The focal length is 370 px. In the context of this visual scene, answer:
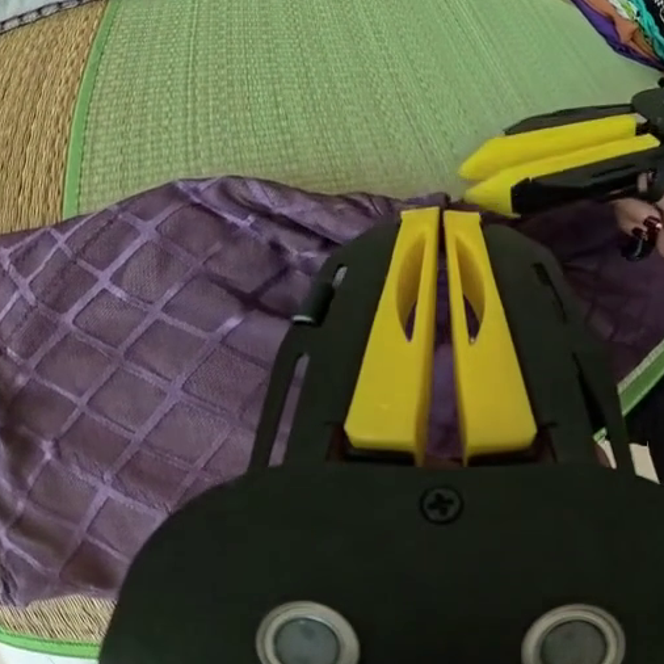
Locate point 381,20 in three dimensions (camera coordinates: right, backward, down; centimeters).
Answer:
(4.7, -43.9, -47.8)

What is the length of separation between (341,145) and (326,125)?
0.105ft

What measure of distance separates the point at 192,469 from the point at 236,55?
17.54 inches

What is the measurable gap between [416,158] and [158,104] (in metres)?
0.31

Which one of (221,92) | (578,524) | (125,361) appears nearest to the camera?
(578,524)

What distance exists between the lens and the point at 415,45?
0.44 metres

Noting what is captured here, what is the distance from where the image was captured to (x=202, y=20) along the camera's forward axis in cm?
37.8

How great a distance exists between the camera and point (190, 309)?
0.956 feet

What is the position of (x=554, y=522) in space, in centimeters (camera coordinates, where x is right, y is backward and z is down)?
(3.1, -4.8, 3.2)

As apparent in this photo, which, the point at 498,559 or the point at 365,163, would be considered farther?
the point at 365,163

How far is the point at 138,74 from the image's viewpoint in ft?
1.14

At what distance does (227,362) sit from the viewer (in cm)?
29.1

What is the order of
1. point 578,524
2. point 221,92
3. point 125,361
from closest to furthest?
point 578,524 → point 125,361 → point 221,92

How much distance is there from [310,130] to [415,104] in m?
0.16

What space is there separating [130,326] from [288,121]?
0.27 m

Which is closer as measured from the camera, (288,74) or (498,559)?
(498,559)

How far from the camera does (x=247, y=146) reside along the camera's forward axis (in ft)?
1.19

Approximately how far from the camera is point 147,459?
0.27 meters

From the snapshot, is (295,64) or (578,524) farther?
(295,64)

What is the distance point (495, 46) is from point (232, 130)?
51.1 cm

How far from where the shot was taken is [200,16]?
0.38 metres

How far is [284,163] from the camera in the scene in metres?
0.37

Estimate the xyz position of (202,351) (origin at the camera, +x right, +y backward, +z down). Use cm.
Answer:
(-10.0, -29.0, 1.8)
